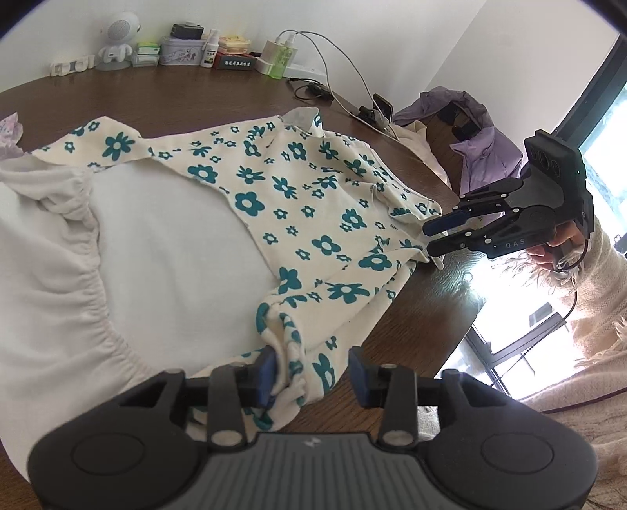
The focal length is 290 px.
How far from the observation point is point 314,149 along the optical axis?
367mm

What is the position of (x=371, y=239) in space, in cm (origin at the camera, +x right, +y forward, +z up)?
(6.2, 30.7, 4.8)

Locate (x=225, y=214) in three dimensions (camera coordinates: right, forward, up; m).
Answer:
(-0.078, 0.246, 0.062)

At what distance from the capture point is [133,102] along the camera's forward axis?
30.8cm

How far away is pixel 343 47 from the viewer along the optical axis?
71.9cm

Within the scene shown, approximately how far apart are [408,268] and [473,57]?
1342 mm

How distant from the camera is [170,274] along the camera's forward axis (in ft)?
0.630

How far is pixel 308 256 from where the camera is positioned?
0.838 ft

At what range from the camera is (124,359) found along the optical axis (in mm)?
146

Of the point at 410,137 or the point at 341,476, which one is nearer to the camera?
the point at 341,476

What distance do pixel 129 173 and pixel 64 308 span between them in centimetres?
14.2

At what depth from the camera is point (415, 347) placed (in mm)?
253

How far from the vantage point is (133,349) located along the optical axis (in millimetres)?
153

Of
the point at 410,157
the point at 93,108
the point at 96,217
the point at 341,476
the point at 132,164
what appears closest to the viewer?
the point at 341,476

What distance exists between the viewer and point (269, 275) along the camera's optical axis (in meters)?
0.231

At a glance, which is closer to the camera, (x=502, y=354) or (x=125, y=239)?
(x=125, y=239)

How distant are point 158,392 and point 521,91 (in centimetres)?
150.3

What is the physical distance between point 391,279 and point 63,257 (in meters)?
0.277

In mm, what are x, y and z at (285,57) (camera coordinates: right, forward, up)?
(-68, 539, 540)

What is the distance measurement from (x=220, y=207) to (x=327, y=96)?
0.519 m

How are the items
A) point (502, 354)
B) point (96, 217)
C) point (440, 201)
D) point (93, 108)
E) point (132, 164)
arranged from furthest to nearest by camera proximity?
point (502, 354) > point (440, 201) > point (93, 108) > point (132, 164) > point (96, 217)

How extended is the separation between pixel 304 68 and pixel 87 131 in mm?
652

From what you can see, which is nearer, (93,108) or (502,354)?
(93,108)
